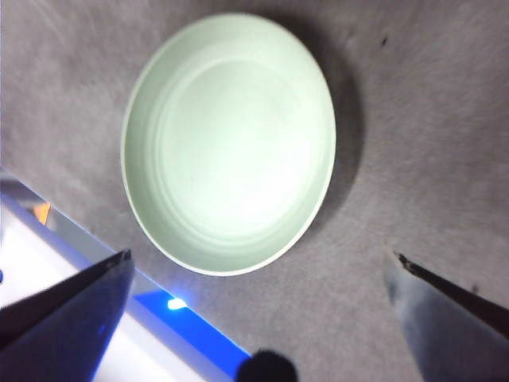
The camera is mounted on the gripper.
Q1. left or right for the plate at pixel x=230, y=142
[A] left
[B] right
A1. [A] left

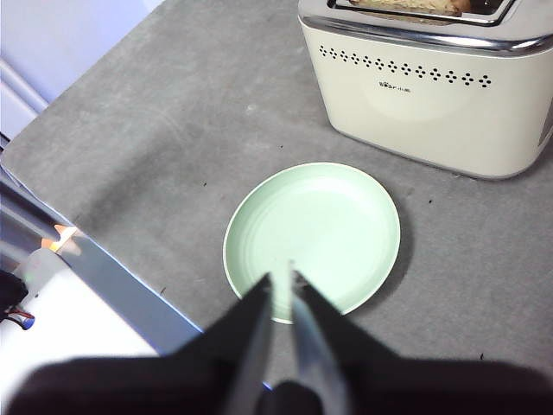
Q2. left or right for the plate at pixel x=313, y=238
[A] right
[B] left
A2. [A] right

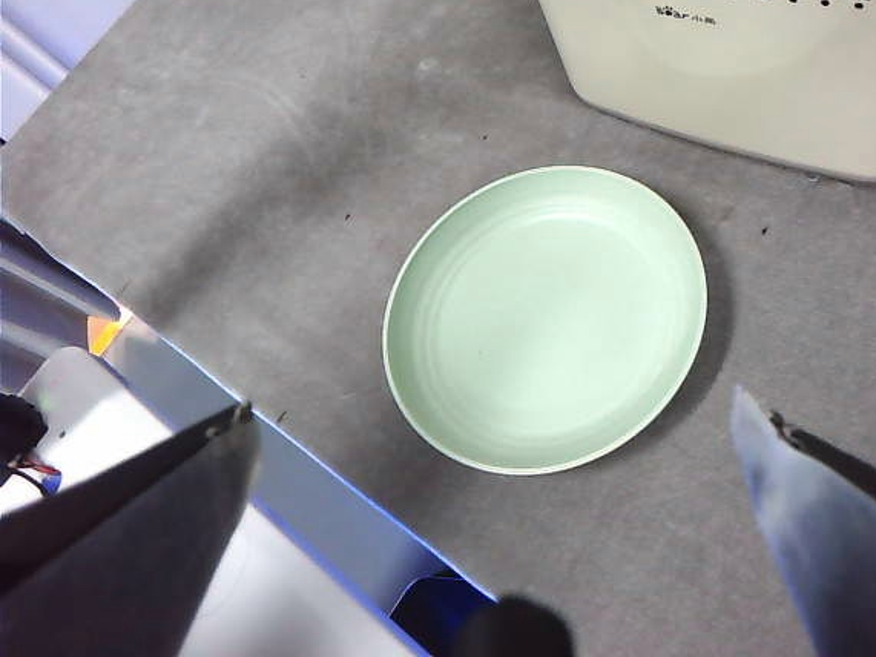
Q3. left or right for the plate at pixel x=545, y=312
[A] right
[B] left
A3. [A] right

